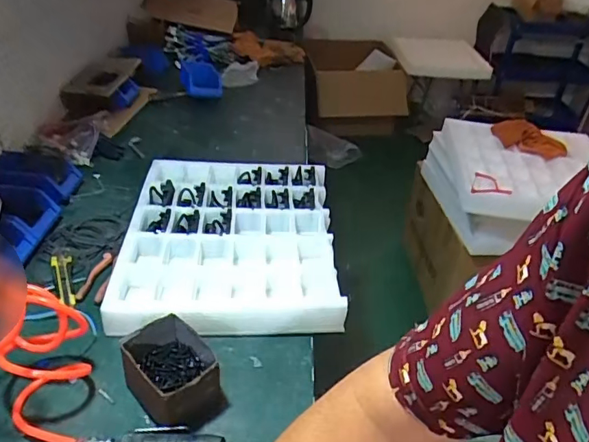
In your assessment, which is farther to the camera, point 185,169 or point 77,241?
point 185,169

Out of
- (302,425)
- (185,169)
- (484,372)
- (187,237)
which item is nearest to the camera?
(484,372)

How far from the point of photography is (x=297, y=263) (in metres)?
1.042

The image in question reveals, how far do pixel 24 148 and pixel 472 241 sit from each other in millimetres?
1305

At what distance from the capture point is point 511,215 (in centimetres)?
157.2

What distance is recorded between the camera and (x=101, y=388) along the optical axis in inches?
31.06

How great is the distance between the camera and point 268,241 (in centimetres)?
105.3

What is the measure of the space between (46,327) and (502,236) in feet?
4.409

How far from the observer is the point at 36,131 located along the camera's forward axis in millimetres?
1267

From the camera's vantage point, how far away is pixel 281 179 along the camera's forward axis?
4.051 feet

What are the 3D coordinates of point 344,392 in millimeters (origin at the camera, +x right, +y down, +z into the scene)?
(39, 134, 390)

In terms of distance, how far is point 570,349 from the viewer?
23.6cm

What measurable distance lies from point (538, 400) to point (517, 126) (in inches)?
72.75

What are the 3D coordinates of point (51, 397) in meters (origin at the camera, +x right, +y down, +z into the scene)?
(-0.370, 0.268, 0.760)

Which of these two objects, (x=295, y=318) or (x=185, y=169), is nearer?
(x=295, y=318)

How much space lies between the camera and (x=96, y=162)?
1280mm

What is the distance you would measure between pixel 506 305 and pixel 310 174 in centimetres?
93.7

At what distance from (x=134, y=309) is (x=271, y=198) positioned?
1.437ft

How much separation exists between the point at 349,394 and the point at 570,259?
20.8 cm

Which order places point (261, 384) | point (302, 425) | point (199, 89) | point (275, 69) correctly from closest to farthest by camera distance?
1. point (302, 425)
2. point (261, 384)
3. point (199, 89)
4. point (275, 69)

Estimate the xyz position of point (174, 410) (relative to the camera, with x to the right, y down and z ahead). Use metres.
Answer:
(-0.169, 0.267, 0.703)

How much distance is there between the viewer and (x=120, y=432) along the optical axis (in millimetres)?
749

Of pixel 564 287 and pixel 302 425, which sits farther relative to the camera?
pixel 302 425
